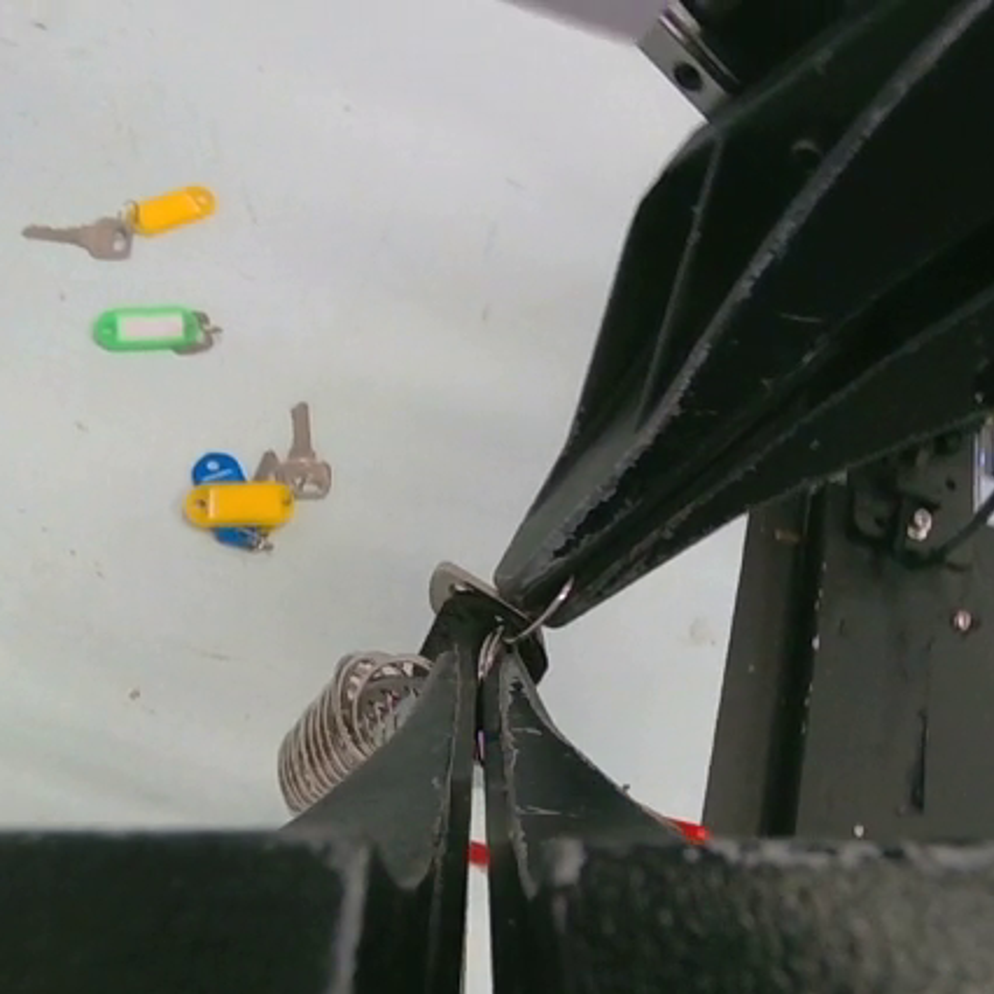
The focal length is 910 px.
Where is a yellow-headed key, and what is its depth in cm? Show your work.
Location: (218, 502)
Edges: (185, 505), (292, 505)
Size in pixels = 292 − 185 = 107 px
Real size ≈ 4.8 cm
Distance = focal length × real size / size in pixels = 910 × 4.8 / 107 = 40.8 cm
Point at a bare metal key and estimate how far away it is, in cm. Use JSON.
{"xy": [103, 239], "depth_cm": 46.9}
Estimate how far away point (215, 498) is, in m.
0.41
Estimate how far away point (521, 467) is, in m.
0.46
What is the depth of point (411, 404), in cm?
46.4
